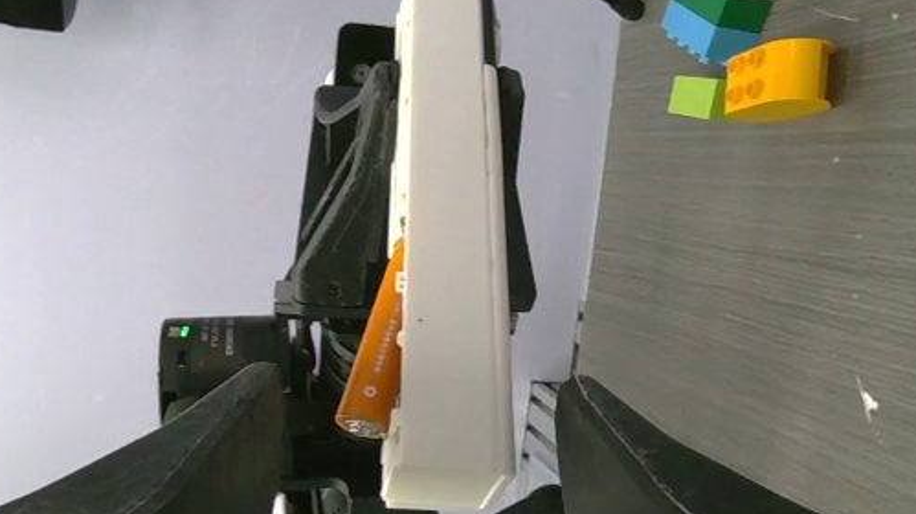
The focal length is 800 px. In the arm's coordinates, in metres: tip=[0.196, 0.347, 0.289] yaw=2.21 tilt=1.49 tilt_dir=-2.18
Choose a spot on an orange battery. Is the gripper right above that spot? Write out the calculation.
Orange battery: at (373, 388)
Going straight down, the gripper lands at: (417, 393)
Error right in the image: about -0.005 m
Error up in the image: about 0.001 m
Image right, in the arm's axes = (cos(yaw), sin(yaw)) = (cos(2.21), sin(2.21)) = (-0.597, 0.803)
Image up, in the arm's axes = (-sin(yaw), cos(yaw)) = (-0.803, -0.597)
Move = error right * image right + error up * image up = -0.005 * (-0.597, 0.803) + 0.001 * (-0.803, -0.597) = (0.002, -0.005) m
Goal = tip + move = (0.196, 0.347) + (0.002, -0.005) = (0.198, 0.342) m
Length of the move = sqrt(0.002^2 + (-0.005)^2) = 0.005 m
Lined up (within 0.02 m)? 0.005 < 0.02, so yes
